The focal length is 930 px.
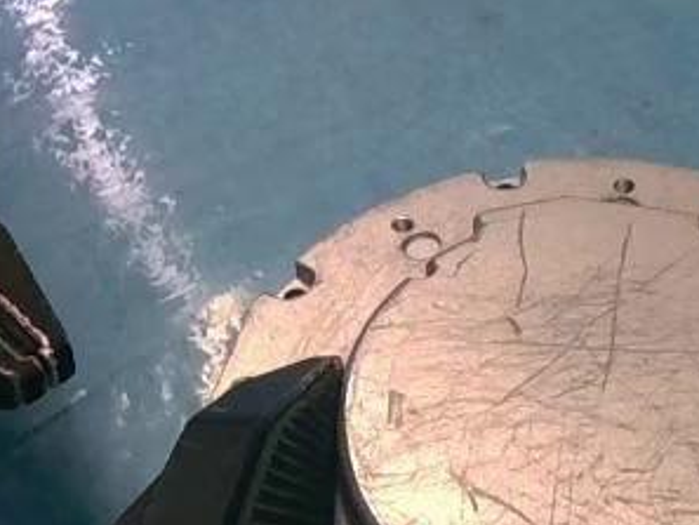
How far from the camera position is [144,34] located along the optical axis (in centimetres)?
23.2

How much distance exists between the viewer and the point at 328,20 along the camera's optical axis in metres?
0.227

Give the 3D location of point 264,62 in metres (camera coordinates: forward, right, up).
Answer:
(0.218, -0.019, 0.046)

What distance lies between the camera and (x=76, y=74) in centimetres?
22.5

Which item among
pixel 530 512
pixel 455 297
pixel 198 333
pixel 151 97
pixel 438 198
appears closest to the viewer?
pixel 530 512

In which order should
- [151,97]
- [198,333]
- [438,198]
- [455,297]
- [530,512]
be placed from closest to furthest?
[530,512] < [455,297] < [438,198] < [198,333] < [151,97]

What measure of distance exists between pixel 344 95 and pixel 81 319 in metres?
0.074

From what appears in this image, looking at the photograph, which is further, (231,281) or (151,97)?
(151,97)

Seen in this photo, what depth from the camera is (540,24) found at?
0.215 meters

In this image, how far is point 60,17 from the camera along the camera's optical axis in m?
0.241

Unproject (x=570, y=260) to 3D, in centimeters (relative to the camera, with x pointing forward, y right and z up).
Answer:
(11.1, 2.7, 0.0)

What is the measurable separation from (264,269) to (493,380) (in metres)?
0.082

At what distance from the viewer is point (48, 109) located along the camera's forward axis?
0.218m

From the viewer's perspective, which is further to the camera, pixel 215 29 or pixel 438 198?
pixel 215 29

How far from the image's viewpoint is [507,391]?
3.89 inches

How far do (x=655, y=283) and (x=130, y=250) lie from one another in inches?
4.35

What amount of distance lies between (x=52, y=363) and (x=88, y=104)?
0.364ft

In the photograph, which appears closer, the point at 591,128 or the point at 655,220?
the point at 655,220

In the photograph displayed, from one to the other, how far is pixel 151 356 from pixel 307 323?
57 mm

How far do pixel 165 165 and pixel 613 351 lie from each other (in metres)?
0.123

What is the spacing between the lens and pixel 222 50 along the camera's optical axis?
224 mm

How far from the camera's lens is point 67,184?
0.658 ft

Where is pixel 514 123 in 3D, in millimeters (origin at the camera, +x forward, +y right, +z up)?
(193, 35, 29)
